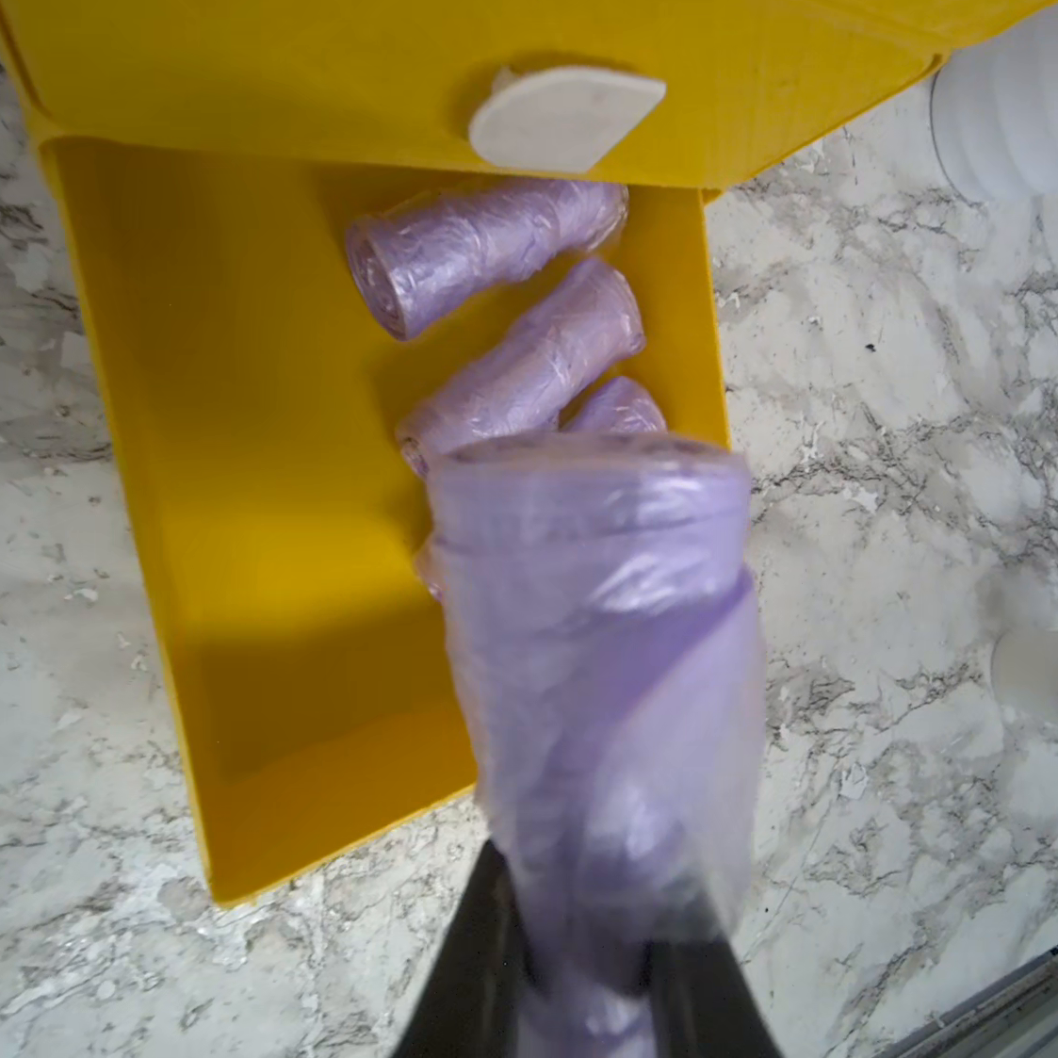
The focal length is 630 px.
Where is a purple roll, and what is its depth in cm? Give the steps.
Pixel: (577, 330)
Endpoints: (495, 346), (556, 416)
Size in the image = √((556 - 495)² + (416 - 346)²) = 93 px
True size ≈ 3.1 cm
Depth = focal length · true size / size in the image = 630 · 3.1 / 93 = 21.0 cm
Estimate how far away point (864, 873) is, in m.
0.374
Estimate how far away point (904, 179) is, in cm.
39.9
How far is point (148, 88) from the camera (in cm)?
11.2
